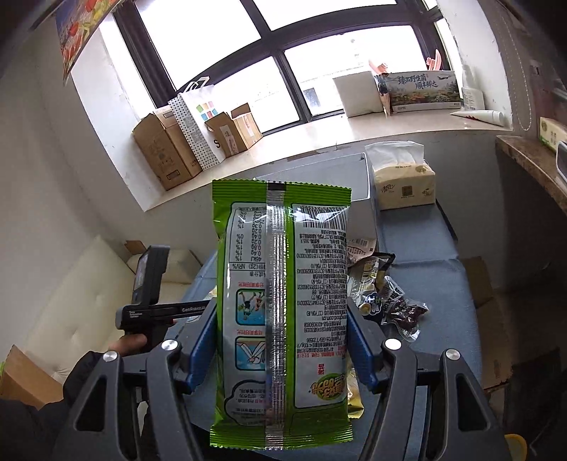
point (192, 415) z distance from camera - 245 mm
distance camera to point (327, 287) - 99 mm
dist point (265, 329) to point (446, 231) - 398 mm
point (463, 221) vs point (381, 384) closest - point (381, 384)
